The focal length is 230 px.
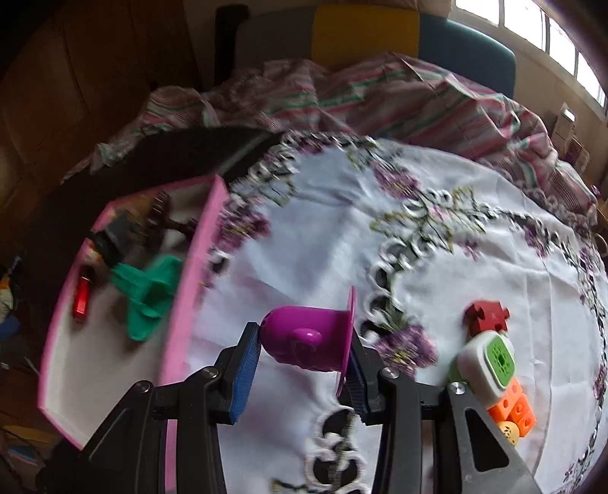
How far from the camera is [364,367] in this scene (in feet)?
0.252

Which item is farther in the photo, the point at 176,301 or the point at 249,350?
the point at 176,301

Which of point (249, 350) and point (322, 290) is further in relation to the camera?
point (322, 290)

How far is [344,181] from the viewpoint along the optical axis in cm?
26.5

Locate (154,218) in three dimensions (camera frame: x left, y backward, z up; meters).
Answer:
(0.128, -0.176, 0.042)

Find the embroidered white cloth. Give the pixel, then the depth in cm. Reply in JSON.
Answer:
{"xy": [436, 274], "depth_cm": 19.1}

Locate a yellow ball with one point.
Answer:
[509, 431]

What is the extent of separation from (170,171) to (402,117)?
19.07 inches

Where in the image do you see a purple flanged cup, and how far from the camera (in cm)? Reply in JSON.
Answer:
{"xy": [307, 342], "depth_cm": 9.3}

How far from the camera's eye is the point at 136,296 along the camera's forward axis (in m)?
0.146

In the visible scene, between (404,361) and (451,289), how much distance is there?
0.084 meters

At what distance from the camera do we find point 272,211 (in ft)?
0.793

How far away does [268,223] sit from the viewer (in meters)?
0.232

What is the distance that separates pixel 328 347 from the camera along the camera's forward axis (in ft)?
0.302

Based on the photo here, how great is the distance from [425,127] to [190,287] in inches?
19.76

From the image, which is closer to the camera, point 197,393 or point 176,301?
point 197,393

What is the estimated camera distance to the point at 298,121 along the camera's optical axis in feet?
1.530

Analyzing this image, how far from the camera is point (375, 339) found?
6.48 inches

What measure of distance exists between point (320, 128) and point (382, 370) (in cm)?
53.9

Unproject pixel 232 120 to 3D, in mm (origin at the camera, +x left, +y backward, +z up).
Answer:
(175, -515, 385)
